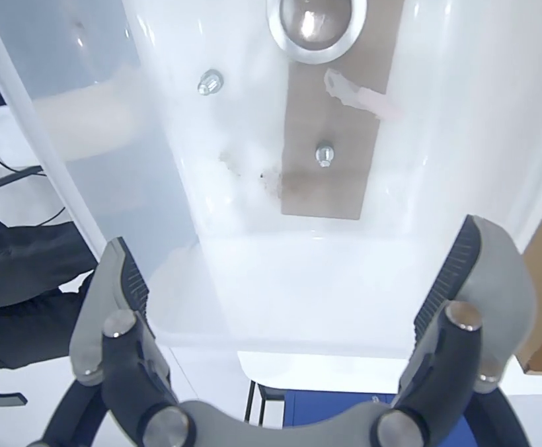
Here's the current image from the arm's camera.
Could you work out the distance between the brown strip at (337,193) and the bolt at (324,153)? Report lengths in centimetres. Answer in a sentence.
distance from the brown strip at (337,193) to the bolt at (324,153) is roughly 3.6 cm
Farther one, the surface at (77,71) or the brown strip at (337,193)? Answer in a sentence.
In terms of distance to the camera, between the surface at (77,71) and the brown strip at (337,193) the larger belongs to the brown strip at (337,193).
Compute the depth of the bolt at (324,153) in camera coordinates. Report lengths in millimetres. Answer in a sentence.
From the viewpoint of this photo, the bolt at (324,153) is 211 mm away.
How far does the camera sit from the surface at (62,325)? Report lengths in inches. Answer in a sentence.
From the lens, the surface at (62,325) is about 31.9 in away.
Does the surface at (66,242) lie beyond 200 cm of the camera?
No
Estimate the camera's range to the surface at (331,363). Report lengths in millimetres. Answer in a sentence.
From where the picture was taken, the surface at (331,363) is about 389 mm away.
